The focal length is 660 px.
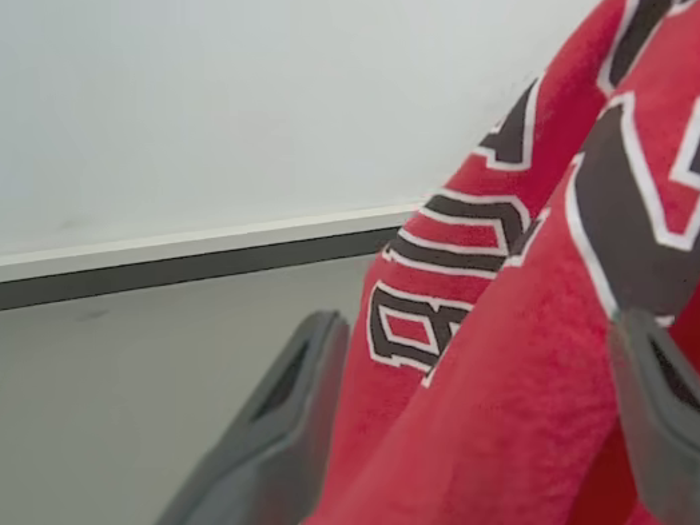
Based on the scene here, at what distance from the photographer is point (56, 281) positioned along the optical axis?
77.1 cm

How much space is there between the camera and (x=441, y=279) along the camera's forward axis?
190 millimetres

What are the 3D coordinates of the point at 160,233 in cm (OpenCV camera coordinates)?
(-20.7, -3.2, 77.6)

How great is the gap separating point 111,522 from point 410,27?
561 millimetres

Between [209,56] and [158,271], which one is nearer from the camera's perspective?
[209,56]

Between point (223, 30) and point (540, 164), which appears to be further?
point (223, 30)

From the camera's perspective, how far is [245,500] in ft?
0.249

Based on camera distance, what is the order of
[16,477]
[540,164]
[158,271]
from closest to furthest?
[540,164] < [16,477] < [158,271]

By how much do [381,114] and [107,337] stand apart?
39.2cm

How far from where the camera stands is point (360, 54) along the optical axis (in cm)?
70.8

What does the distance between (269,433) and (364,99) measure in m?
0.690

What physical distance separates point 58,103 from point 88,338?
253mm

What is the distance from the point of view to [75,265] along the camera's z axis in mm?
757

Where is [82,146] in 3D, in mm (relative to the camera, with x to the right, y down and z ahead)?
(-258, -113, 690)

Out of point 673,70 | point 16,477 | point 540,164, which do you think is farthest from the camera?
point 16,477

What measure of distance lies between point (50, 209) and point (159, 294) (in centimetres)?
15.5

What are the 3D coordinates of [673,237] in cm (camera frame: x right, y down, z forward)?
(6.0, -0.5, 11.3)

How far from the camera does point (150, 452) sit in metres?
0.654

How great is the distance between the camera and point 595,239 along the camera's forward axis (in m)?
0.122

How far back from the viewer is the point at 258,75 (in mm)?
692

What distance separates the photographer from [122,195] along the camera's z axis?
0.737m

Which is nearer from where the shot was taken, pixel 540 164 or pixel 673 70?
pixel 673 70

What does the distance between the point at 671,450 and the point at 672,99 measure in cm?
7.1
